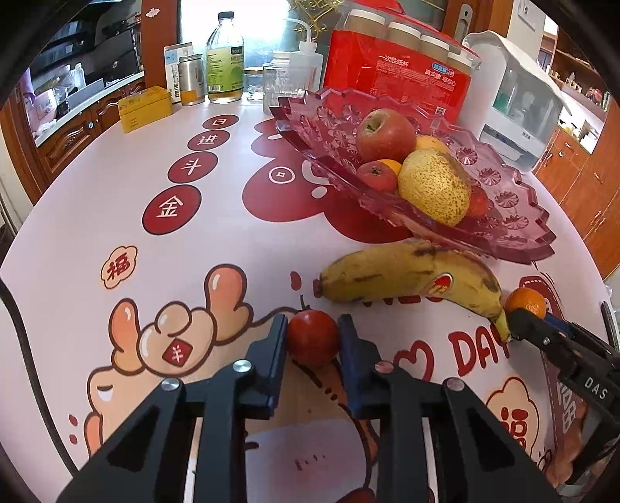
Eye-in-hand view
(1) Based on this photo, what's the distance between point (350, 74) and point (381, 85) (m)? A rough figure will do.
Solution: 0.05 metres
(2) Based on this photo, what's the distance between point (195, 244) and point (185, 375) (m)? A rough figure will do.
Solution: 0.09 metres
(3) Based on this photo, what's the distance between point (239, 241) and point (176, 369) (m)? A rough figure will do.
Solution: 0.10 metres
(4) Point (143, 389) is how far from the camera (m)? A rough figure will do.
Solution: 0.09 metres
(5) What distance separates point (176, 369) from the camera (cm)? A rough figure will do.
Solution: 11 centimetres
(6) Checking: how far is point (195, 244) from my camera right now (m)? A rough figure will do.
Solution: 0.16 metres
